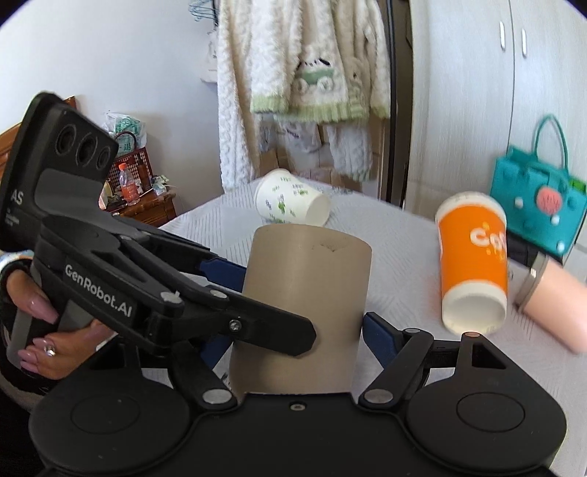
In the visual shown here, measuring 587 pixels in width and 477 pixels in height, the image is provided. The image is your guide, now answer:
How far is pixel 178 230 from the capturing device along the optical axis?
14.65 inches

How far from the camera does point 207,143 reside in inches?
52.82

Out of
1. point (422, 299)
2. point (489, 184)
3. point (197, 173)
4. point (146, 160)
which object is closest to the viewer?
point (422, 299)

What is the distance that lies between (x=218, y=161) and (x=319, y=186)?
1.159m

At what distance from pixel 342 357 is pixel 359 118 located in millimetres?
770

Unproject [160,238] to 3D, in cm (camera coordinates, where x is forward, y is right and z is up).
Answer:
(16.0, -8.7, 1.1)

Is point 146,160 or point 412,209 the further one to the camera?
point 146,160

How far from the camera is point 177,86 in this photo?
107.6 centimetres

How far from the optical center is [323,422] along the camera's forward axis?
0.156ft

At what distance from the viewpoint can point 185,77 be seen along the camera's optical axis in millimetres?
1077

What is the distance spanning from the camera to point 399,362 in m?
0.072

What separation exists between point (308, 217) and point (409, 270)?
0.426ft

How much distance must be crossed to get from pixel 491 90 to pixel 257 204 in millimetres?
806

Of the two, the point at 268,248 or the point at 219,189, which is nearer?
the point at 268,248

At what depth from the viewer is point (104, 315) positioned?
6.8 cm

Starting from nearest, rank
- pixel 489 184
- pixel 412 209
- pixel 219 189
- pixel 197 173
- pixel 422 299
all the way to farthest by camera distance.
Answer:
pixel 422 299
pixel 489 184
pixel 412 209
pixel 197 173
pixel 219 189

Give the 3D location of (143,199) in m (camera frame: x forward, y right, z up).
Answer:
(0.947, -0.609, 0.221)

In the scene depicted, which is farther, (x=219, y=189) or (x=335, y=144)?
(x=219, y=189)

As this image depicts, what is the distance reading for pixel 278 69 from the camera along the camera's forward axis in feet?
1.860

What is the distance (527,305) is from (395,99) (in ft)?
2.197

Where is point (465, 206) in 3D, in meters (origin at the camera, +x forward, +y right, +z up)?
(0.240, 0.174, 0.050)

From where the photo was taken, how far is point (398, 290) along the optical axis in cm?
25.3
